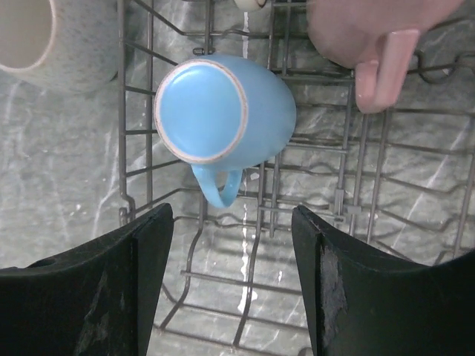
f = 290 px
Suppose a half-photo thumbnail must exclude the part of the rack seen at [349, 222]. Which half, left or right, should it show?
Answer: left
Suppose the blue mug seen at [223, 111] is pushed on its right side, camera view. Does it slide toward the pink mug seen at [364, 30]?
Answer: no
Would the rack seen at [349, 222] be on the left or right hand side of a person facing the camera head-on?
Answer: left
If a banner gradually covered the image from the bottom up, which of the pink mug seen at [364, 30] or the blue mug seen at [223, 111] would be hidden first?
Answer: the blue mug
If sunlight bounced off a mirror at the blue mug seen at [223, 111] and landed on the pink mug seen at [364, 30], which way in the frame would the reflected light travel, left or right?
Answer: right
